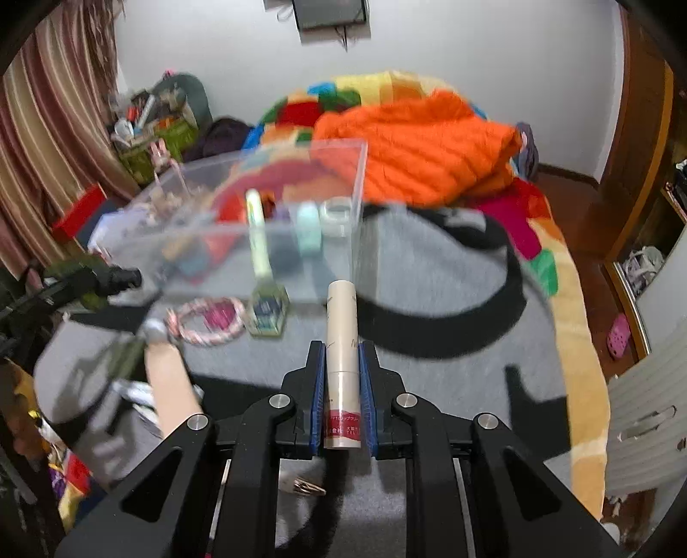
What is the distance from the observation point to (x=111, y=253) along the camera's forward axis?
19.1cm

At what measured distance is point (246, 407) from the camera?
14.7 cm

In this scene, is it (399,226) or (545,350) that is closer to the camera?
(545,350)

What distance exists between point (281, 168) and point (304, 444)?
0.283 meters

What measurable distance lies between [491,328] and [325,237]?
0.134 metres

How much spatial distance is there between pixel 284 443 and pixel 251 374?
110 mm

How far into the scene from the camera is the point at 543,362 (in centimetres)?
14.2

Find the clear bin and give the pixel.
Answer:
(275,223)

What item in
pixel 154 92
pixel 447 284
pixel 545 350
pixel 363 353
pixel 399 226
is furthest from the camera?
pixel 154 92

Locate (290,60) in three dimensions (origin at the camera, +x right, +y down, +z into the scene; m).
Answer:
(-0.295, -1.384, 1.182)

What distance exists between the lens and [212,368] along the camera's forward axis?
16.8 centimetres

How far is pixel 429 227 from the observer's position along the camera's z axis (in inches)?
9.10

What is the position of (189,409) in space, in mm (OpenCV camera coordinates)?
(-90, 75, 130)

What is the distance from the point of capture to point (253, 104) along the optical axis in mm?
1427

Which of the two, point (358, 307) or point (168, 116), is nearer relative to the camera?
point (358, 307)

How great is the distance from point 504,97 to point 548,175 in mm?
732

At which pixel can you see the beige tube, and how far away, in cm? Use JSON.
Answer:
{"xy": [341, 344], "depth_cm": 11.4}

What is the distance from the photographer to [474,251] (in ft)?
0.702

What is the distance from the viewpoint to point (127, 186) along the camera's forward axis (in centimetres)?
134.2
